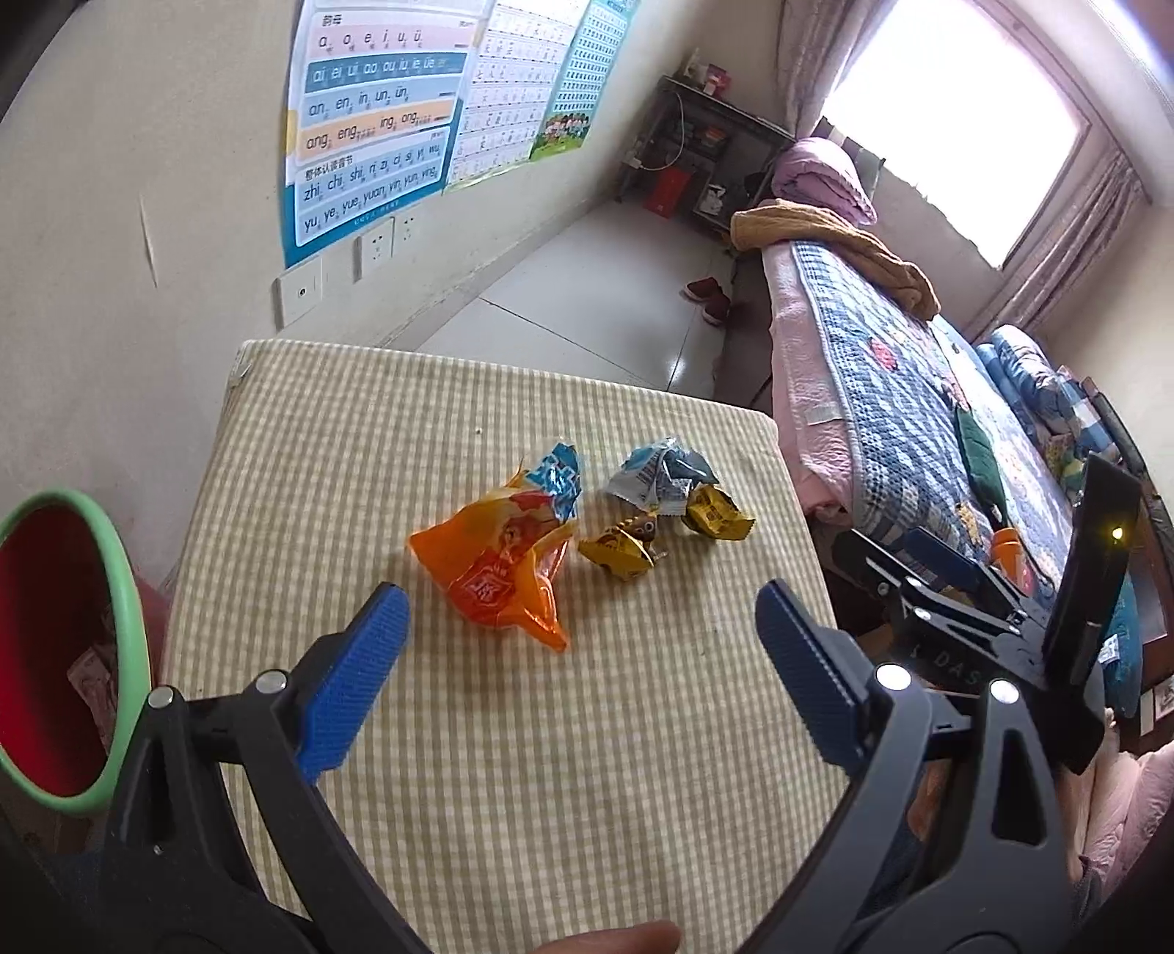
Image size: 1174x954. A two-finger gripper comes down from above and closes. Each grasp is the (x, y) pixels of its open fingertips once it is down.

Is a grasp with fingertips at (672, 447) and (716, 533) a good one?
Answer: No

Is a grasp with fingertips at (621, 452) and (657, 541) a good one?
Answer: Yes

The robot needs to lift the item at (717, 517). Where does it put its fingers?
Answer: [[621, 450], [665, 544]]

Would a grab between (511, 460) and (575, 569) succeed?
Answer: Yes

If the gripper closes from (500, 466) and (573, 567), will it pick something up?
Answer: Yes

